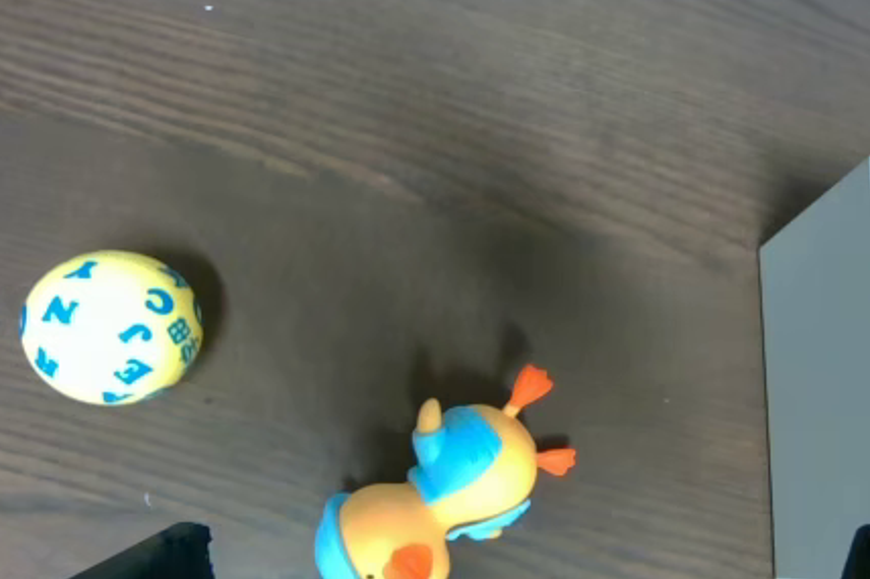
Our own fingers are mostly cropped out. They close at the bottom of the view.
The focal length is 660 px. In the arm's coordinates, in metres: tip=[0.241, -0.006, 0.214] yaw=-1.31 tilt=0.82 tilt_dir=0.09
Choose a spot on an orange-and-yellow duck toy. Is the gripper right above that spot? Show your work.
Orange-and-yellow duck toy: at (389, 523)
Spot straight below the gripper: (432, 565)
Offset right in the picture ≈ -0.018 m
Offset up in the picture ≈ 0.015 m
Picture right, in the arm's axes = (cos(yaw), sin(yaw)) = (cos(-1.31), sin(-1.31)) = (0.258, -0.966)
Picture up, in the arm's axes = (-sin(yaw), cos(yaw)) = (0.966, 0.258)
Move = offset right × picture right + offset up × picture up = -0.018 × (0.258, -0.966) + 0.015 × (0.966, 0.258) = (0.010, 0.021) m
Target = tip + move = (0.241, -0.006) + (0.010, 0.021) = (0.251, 0.015) m
Length of the move = √(0.010² + 0.021²) = 0.023 m
Lined up (within 0.02 m)? 0.023 ≥ 0.02, so no
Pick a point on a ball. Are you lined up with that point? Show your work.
Ball: at (110, 330)
Spot straight below the gripper: (432, 565)
Offset right in the picture ≈ -0.130 m
Offset up in the picture ≈ 0.083 m
Picture right, in the arm's axes = (cos(yaw), sin(yaw)) = (cos(-1.31), sin(-1.31)) = (0.258, -0.966)
Picture up, in the arm's axes = (-sin(yaw), cos(yaw)) = (0.966, 0.258)
Move = offset right × picture right + offset up × picture up = -0.130 × (0.258, -0.966) + 0.083 × (0.966, 0.258) = (0.047, 0.147) m
Target = tip + move = (0.241, -0.006) + (0.047, 0.147) = (0.288, 0.141) m
Length of the move = √(0.047² + 0.147²) = 0.154 m
Lined up (within 0.02 m)? 0.154 ≥ 0.02, so no
